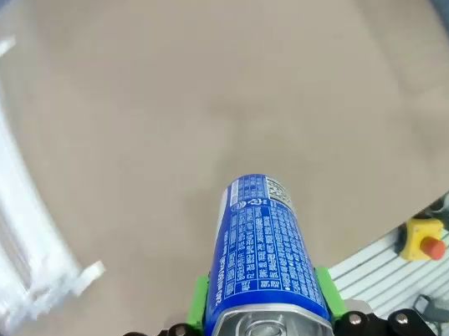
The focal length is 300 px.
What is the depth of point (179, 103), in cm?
34.3
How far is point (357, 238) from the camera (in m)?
0.404
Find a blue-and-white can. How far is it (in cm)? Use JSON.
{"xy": [268, 329], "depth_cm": 11.1}
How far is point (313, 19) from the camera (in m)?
0.340
